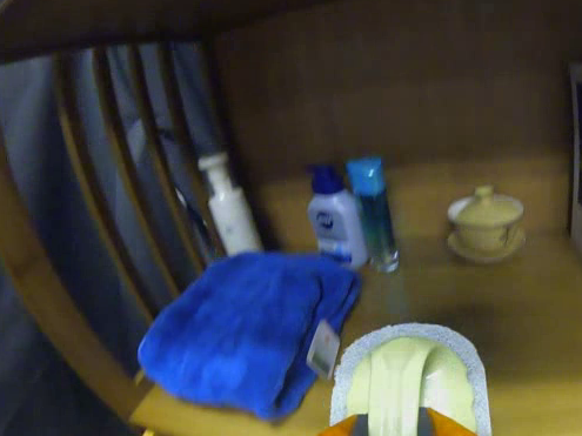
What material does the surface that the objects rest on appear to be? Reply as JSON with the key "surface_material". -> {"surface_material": "wood"}
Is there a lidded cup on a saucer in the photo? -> Yes, there is a lidded cup sitting on a saucer.
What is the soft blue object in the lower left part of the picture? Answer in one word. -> Towel
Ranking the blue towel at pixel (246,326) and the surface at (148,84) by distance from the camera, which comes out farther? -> Probably the surface at (148,84).
